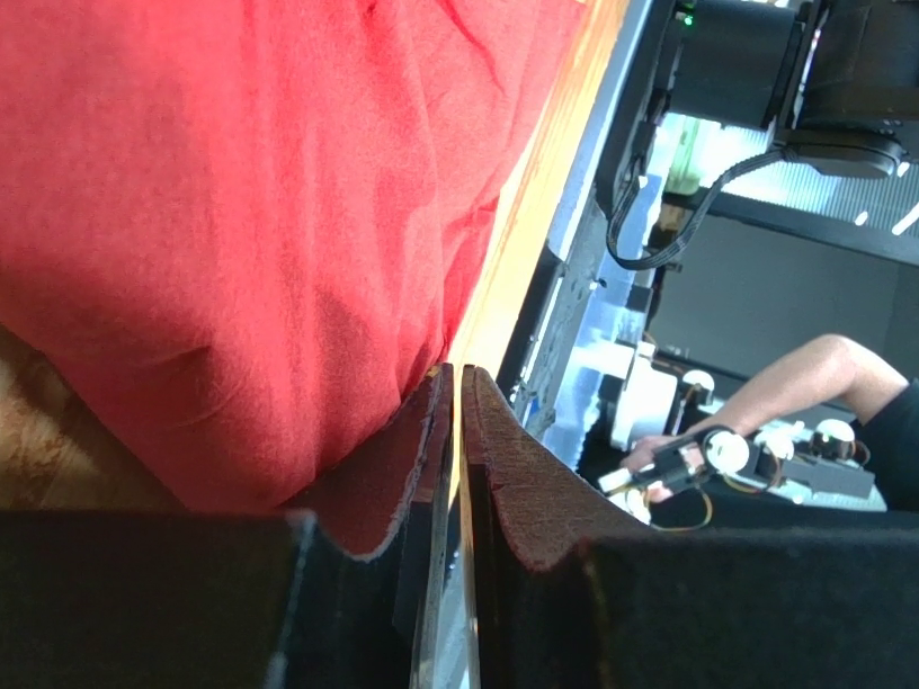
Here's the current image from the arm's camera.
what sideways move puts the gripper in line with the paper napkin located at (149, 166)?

Left: 0.025 metres.

